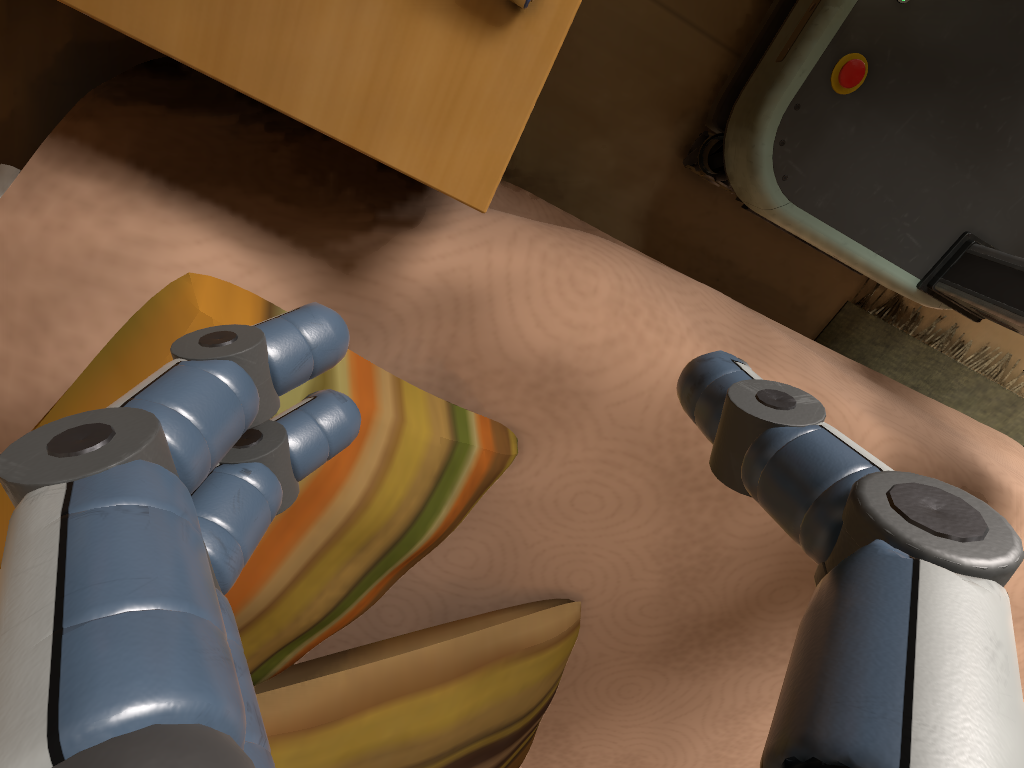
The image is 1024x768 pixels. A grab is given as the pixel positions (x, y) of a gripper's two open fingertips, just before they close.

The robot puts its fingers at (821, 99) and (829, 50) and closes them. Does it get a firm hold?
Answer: No

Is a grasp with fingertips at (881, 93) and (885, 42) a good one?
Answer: No

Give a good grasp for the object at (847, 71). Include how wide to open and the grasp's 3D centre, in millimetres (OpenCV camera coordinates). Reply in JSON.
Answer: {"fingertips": [[845, 98], [856, 48]], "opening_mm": 57, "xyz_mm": [454, -415, 692]}

